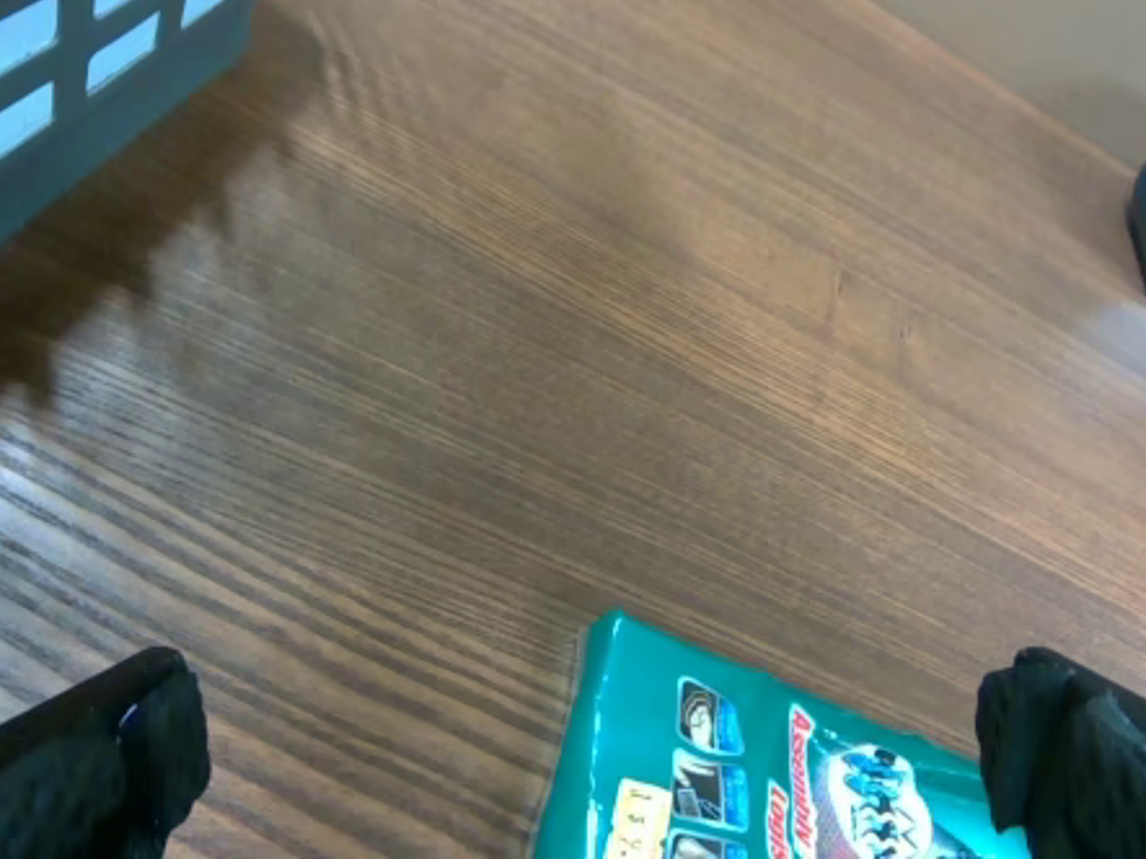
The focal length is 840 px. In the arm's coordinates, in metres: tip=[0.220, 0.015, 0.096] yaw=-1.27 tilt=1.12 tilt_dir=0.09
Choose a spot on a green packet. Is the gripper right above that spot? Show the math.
Green packet: at (720, 767)
Where the gripper would land: (389, 828)
Gap right in the picture ~ 0.071 m
Gap up in the picture ~ 0.015 m
Picture right, in the arm's axes = (cos(yaw), sin(yaw)) = (cos(-1.27), sin(-1.27)) = (0.296, -0.955)
Picture up, in the arm's axes = (-sin(yaw), cos(yaw)) = (0.955, 0.296)
Move = gap right * picture right + gap up * picture up = 0.071 * (0.296, -0.955) + 0.015 * (0.955, 0.296) = (0.035, -0.063) m
Goal = tip + move = (0.220, 0.015) + (0.035, -0.063) = (0.255, -0.048) m
Distance to move = sqrt(0.035**2 + (-0.063)**2) = 0.072 m
Lined up (within 0.02 m)? 0.072 >= 0.02, so no
